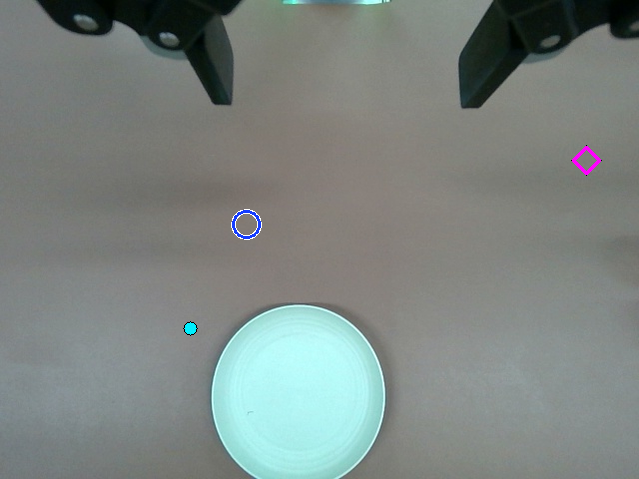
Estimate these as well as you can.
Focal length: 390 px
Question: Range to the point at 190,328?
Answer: roughly 21.3 inches

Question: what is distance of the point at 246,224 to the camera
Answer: roughly 22.7 inches

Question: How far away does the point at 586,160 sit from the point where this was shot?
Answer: roughly 23.6 inches

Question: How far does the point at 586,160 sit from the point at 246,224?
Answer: roughly 21.2 inches

